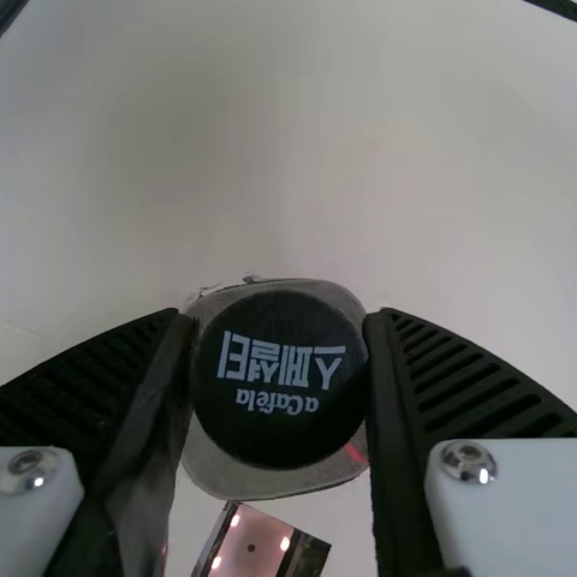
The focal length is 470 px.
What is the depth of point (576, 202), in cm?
30.1
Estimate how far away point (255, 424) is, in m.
0.10
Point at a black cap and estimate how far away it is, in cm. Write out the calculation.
Pixel: (279, 381)
Endpoints: (278, 290), (278, 468)
Apparent span = 468 − 290 = 178 px
Real span ≈ 3.8 cm
Depth = focal length × real span / apparent span = 470 × 3.8 / 178 = 10.0 cm
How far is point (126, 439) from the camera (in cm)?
7.8
